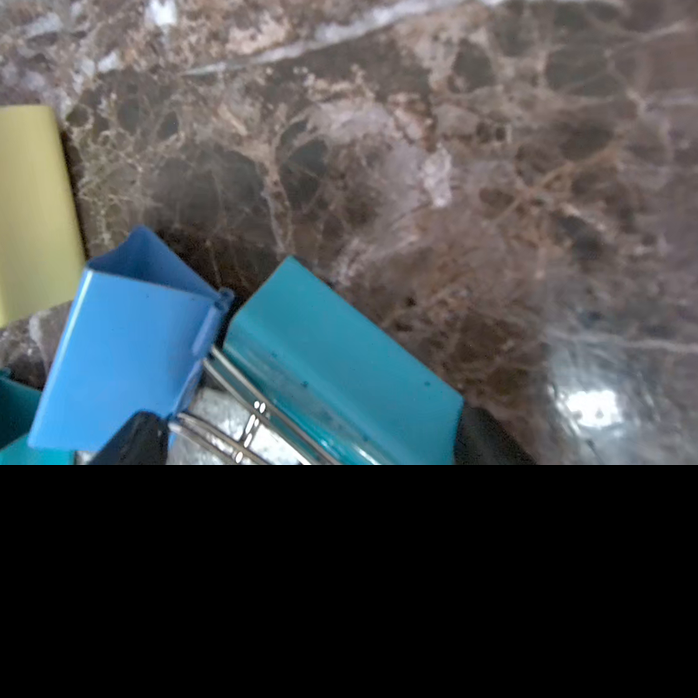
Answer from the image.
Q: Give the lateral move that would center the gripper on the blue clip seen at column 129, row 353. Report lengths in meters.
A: 0.04 to the left
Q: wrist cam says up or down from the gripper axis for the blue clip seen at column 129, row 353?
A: up
